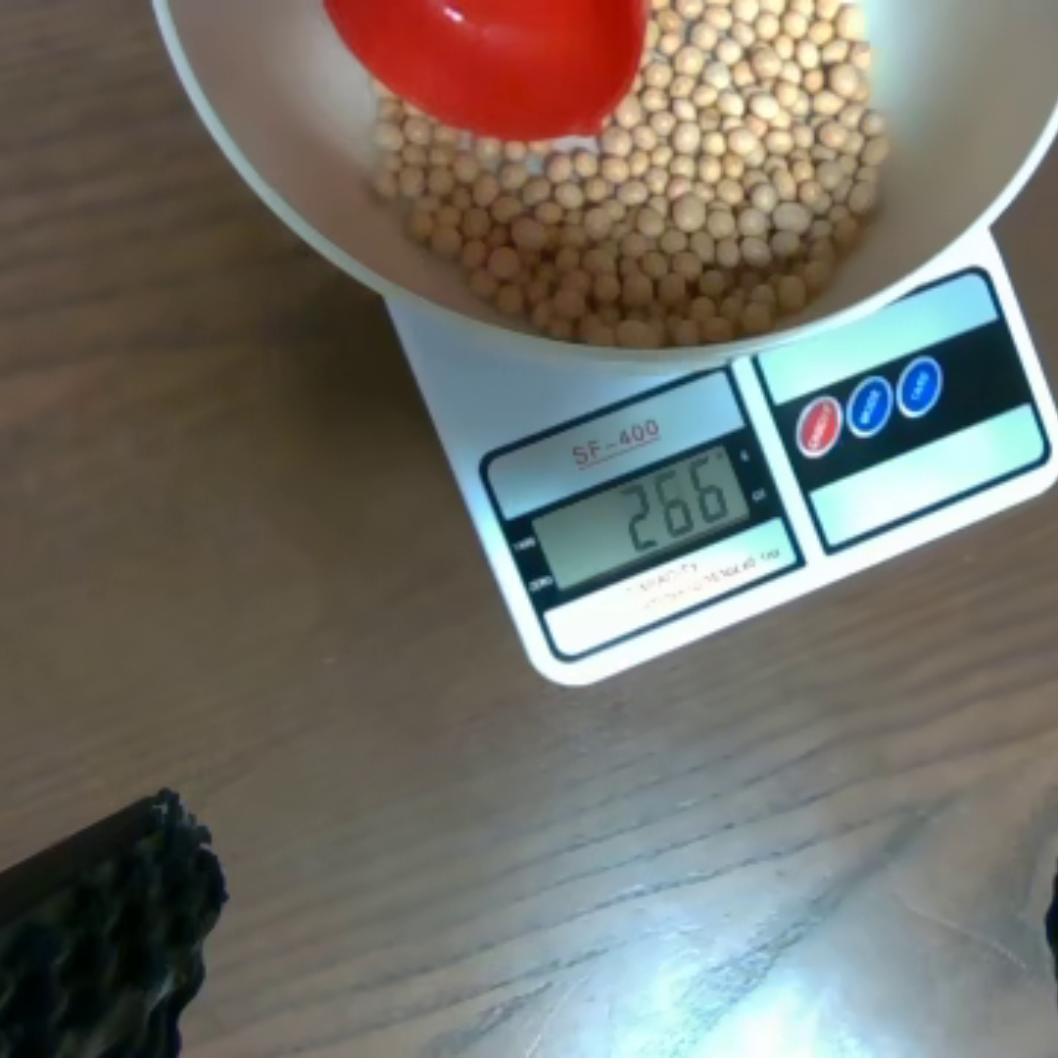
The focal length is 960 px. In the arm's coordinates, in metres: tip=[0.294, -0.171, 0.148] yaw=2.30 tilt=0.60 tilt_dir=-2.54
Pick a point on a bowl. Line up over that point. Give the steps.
Bowl: pixel (965, 177)
Spot straight below the gripper: (583, 739)
Gap right in the picture ≈ 0.082 m
Gap up in the picture ≈ 0.129 m
Picture right, in the arm's axes = (cos(yaw), sin(yaw)) = (cos(2.30), sin(2.30)) = (-0.666, 0.746)
Picture up, in the arm's axes = (-sin(yaw), cos(yaw)) = (-0.746, -0.666)
Move = gap right * picture right + gap up * picture up = 0.082 * (-0.666, 0.746) + 0.129 * (-0.746, -0.666) = (-0.151, -0.025) m
New position = tip + move = (0.294, -0.171) + (-0.151, -0.025) = (0.143, -0.196) m
Length of the move = sqrt((-0.151)^2 + (-0.025)^2) = 0.153 m
Lined up already (within 0.02 m)? 0.153 >= 0.02, so no
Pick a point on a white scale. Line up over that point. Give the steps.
White scale: pixel (689, 495)
Spot straight below the gripper: (583, 739)
Gap right in the picture ≈ 0.025 m
Gap up in the picture ≈ 0.062 m
Picture right, in the arm's axes = (cos(yaw), sin(yaw)) = (cos(2.30), sin(2.30)) = (-0.666, 0.746)
Picture up, in the arm's axes = (-sin(yaw), cos(yaw)) = (-0.746, -0.666)
Move = gap right * picture right + gap up * picture up = 0.025 * (-0.666, 0.746) + 0.062 * (-0.746, -0.666) = (-0.063, -0.023) m
New position = tip + move = (0.294, -0.171) + (-0.063, -0.023) = (0.231, -0.194) m
Length of the move = sqrt((-0.063)^2 + (-0.023)^2) = 0.067 m
Lined up already (within 0.02 m)? 0.067 >= 0.02, so no
